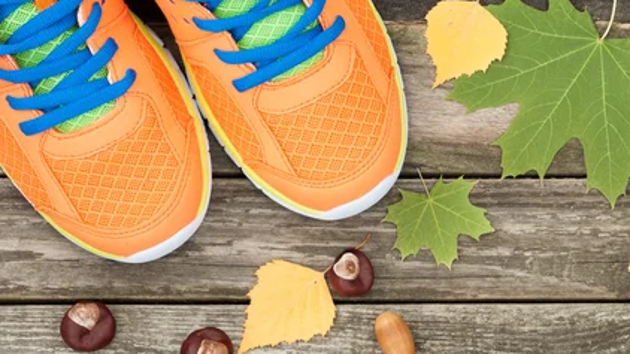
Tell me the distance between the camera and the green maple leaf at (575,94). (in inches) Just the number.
28.5
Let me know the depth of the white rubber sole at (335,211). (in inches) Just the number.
28.6
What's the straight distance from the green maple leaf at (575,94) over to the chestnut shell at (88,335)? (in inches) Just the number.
11.9
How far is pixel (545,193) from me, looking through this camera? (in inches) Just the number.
29.7
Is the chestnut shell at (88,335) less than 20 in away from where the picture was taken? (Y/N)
N
